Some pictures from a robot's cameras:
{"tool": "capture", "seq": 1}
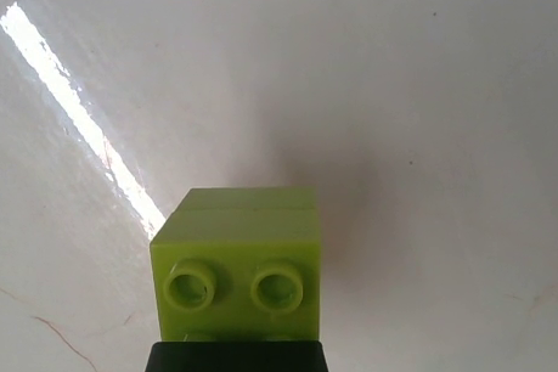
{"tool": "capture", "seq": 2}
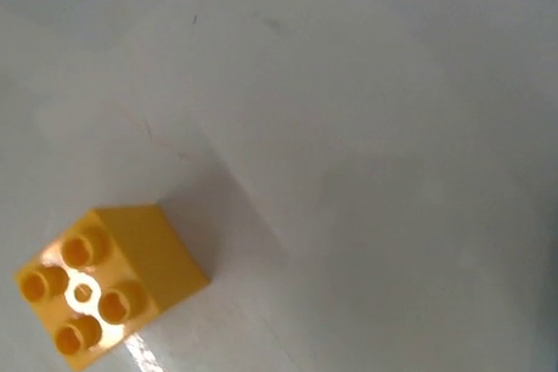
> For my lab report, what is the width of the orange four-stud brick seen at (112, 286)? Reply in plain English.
Approximately 3.1 cm.
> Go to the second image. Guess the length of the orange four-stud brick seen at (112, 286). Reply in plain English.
Roughly 4.7 cm at its longest.
